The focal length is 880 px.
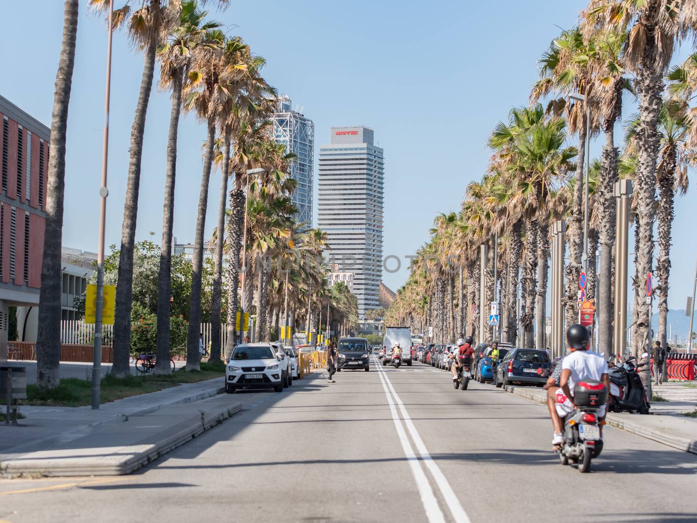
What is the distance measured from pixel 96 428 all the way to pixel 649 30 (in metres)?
18.2

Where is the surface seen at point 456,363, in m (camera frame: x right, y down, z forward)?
(3.75, 3.51, 30.29)

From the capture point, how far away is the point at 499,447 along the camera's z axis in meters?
13.4

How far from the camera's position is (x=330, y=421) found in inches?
702

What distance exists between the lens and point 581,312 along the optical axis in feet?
90.6

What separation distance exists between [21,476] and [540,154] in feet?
118

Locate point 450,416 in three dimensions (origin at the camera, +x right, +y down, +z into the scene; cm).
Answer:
(225, 341, 1932)

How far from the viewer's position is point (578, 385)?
34.9 feet

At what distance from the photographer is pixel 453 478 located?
10.3m

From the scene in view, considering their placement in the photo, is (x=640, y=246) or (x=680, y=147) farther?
(x=680, y=147)

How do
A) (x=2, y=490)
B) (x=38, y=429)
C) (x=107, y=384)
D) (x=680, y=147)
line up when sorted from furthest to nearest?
(x=680, y=147), (x=107, y=384), (x=38, y=429), (x=2, y=490)

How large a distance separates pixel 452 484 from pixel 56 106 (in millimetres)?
14901

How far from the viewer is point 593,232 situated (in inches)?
1922

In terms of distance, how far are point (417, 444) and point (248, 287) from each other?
1812 inches

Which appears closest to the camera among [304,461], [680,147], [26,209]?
[304,461]

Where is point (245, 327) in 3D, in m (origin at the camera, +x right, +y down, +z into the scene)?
(-5.42, 3.46, 46.04)

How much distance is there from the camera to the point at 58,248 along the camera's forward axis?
20.3 meters

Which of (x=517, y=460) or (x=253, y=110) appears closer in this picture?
(x=517, y=460)

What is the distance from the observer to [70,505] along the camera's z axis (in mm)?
8585

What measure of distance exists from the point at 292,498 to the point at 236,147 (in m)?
38.8

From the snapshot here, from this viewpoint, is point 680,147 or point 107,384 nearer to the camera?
point 107,384

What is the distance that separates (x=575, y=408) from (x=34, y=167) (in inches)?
1643

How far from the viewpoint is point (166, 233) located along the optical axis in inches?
1286
